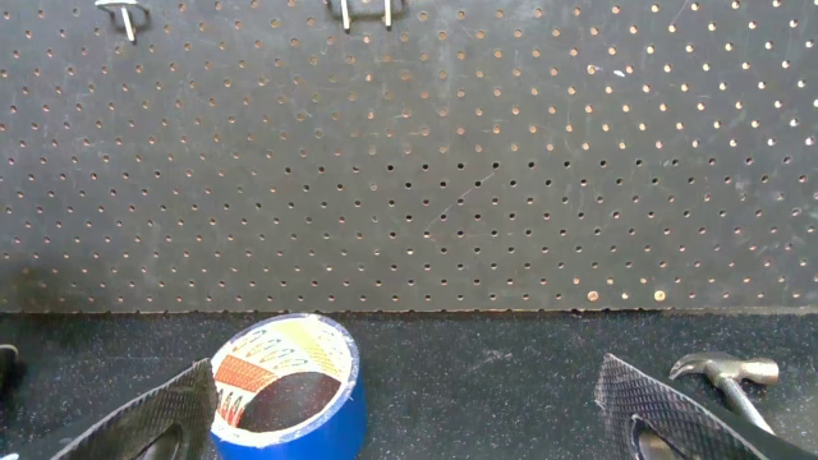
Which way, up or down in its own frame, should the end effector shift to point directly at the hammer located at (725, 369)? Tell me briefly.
Move down.

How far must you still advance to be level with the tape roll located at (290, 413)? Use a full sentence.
In the pointing direction, the distance still to close between the jaws and the tape roll located at (290, 413) is 10.0 centimetres.

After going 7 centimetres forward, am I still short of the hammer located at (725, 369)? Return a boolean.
true

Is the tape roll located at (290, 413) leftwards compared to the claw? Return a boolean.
true

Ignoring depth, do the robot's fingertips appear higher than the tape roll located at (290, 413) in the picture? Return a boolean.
True.

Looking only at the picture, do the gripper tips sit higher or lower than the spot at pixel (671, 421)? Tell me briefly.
In the picture, the gripper tips appear higher than the spot at pixel (671, 421).

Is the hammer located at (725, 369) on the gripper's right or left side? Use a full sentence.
Compared with the jaws, the hammer located at (725, 369) is off to the right.

